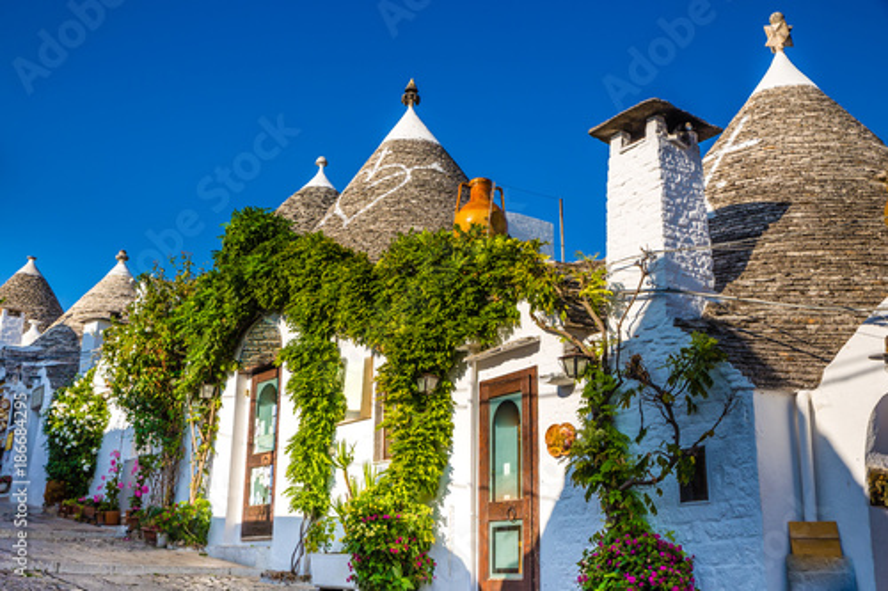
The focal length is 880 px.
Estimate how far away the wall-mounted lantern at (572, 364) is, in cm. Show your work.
Opposite edges: (559, 359), (588, 359)
Actual size ≈ 26.9 cm
Size in the image = 588 - 559 = 29 px
Distance = focal length · actual size / size in the image = 880 · 26.9 / 29 = 816.3 cm
